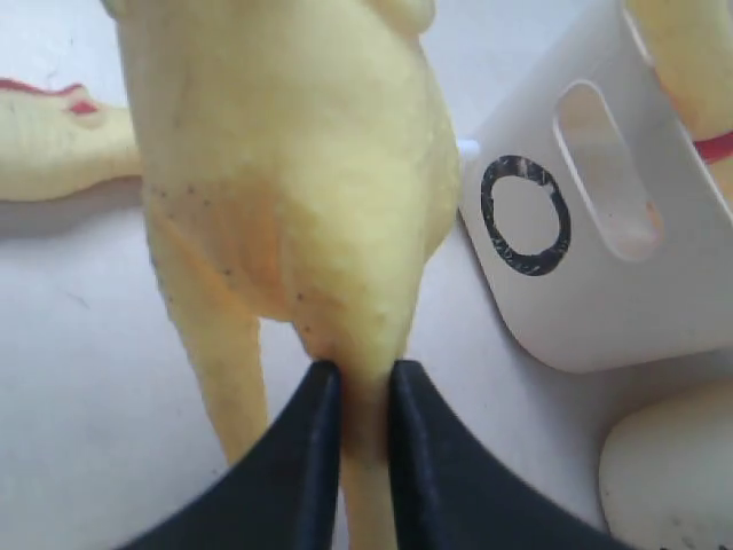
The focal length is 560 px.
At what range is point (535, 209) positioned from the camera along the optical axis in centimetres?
27.8

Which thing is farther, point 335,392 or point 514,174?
point 514,174

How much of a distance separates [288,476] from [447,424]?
1.05 inches

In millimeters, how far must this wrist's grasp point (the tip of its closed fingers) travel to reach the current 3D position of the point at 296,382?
149

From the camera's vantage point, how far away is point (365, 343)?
0.10 metres

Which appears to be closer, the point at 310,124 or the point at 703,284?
the point at 310,124

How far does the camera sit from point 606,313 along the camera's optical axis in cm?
25.8

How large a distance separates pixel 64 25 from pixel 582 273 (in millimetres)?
281

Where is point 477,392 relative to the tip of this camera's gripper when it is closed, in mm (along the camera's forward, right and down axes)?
(179, 60, 42)

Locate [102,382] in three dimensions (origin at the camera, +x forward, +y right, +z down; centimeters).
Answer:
(23.1, -10.6, 5.3)

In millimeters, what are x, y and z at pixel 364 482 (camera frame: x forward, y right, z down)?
(111, 0, 45)

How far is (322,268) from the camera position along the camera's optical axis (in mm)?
98

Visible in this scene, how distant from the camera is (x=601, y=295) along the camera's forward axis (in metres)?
0.26

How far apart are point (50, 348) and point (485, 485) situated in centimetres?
21.1

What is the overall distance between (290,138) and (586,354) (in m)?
0.24

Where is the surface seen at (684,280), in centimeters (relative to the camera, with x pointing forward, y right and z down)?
(22.0, 12.3, 1.1)

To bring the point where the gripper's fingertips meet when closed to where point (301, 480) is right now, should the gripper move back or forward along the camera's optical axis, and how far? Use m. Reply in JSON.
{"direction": "back", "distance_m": 0.046}

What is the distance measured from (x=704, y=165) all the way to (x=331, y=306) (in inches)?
6.61

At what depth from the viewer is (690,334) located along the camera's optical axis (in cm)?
23.9

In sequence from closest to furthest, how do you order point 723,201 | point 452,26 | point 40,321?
1. point 723,201
2. point 40,321
3. point 452,26

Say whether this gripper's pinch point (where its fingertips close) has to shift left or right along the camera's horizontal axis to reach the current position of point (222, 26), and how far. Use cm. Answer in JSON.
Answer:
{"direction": "left", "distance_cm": 2.3}

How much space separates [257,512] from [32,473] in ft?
0.61

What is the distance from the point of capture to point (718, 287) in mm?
211

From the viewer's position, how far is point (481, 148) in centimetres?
31.1

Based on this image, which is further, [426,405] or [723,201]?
[723,201]

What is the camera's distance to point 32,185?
9.02 inches

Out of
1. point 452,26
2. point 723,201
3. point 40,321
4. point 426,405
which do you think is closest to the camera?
point 426,405
